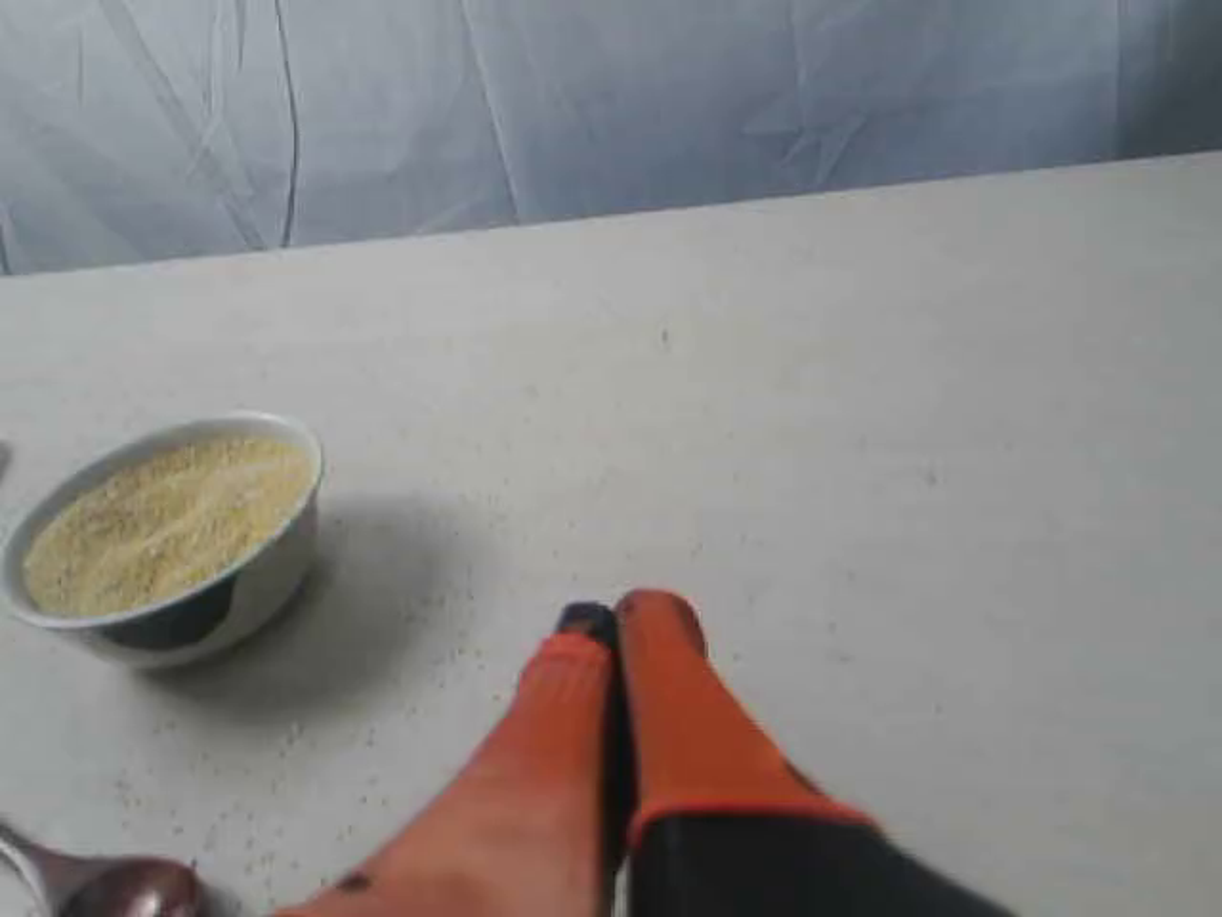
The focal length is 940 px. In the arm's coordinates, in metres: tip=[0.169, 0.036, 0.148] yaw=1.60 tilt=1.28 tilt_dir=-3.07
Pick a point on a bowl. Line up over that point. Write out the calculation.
Bowl: pixel (168, 537)
Where the gripper would land: below the picture
Offset right in the picture ≈ -0.198 m
Offset up in the picture ≈ 0.201 m
Picture right, in the arm's axes = (cos(yaw), sin(yaw)) = (cos(1.60), sin(1.60)) = (-0.029, 1.000)
Picture up, in the arm's axes = (-sin(yaw), cos(yaw)) = (-1.000, -0.029)
Move = offset right × picture right + offset up × picture up = -0.198 × (-0.029, 1.000) + 0.201 × (-1.000, -0.029) = (-0.195, -0.204) m
New position = tip + move = (0.169, 0.036) + (-0.195, -0.204) = (-0.026, -0.168) m
Distance to move = √((-0.195)² + (-0.204)²) = 0.282 m
Lined up already (within 0.02 m)? 0.282 ≥ 0.02, so no
